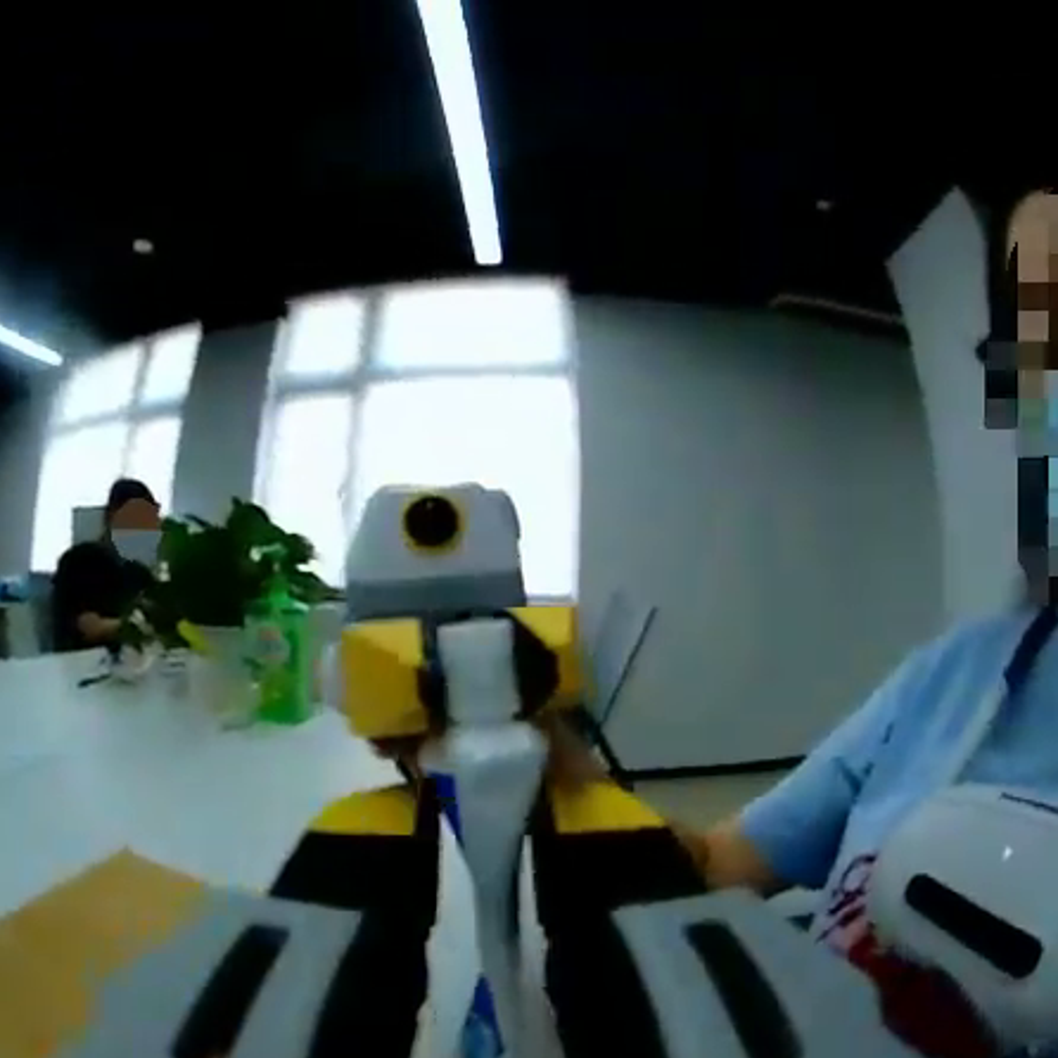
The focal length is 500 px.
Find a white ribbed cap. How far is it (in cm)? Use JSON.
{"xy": [475, 672], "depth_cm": 8.9}
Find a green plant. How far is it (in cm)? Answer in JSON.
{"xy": [226, 582], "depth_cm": 79.7}
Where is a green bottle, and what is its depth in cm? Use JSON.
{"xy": [281, 660], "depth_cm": 66.2}
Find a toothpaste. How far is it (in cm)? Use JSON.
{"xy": [480, 786], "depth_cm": 9.2}
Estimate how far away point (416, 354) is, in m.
2.527
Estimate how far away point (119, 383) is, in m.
2.733
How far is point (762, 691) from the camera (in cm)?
223.3
